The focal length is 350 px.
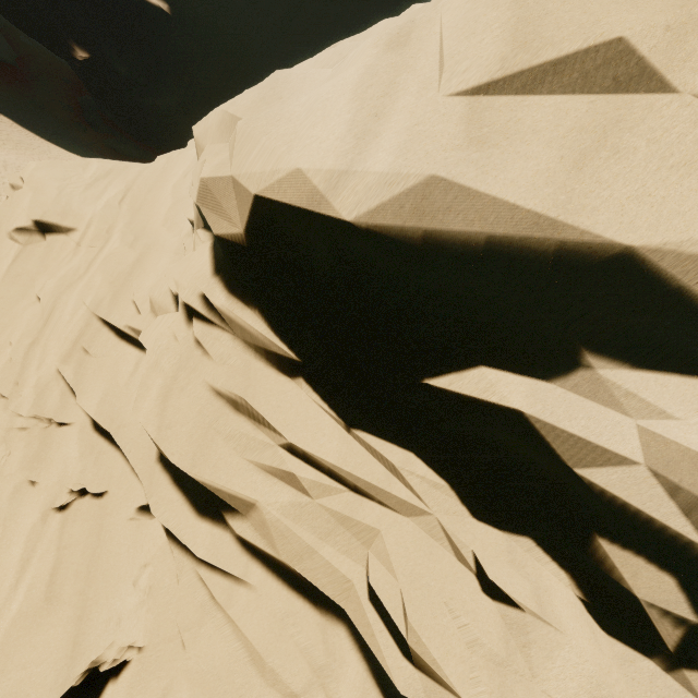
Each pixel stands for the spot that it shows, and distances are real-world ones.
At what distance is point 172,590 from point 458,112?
30.6 ft

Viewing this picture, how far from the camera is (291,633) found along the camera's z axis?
231 inches

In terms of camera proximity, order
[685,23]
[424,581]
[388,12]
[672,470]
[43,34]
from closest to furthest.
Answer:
[685,23] → [672,470] → [424,581] → [43,34] → [388,12]

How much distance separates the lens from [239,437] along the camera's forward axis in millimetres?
5449

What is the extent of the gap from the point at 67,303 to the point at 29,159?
24723 millimetres

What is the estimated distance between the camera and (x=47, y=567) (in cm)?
723

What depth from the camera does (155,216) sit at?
545 inches

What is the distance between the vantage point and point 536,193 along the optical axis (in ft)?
8.82

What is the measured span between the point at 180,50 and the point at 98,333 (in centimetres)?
3733

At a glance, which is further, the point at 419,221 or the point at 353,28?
the point at 353,28

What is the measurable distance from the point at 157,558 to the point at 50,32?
1570 inches

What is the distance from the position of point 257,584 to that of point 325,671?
169 centimetres

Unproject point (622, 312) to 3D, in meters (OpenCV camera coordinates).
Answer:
(2.28, -0.30, 2.91)

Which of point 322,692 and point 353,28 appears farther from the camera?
point 353,28

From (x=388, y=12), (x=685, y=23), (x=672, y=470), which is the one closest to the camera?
(x=685, y=23)

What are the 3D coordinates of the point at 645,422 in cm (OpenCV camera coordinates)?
(261, 65, 308)

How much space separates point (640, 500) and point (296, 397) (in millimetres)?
4017

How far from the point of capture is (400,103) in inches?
129

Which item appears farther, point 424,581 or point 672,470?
point 424,581

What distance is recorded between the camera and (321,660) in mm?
5594

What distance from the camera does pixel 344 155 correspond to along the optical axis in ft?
10.8

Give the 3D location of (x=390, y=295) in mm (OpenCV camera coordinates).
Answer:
(446, -574, 3711)

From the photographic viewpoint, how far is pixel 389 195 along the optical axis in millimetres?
3033
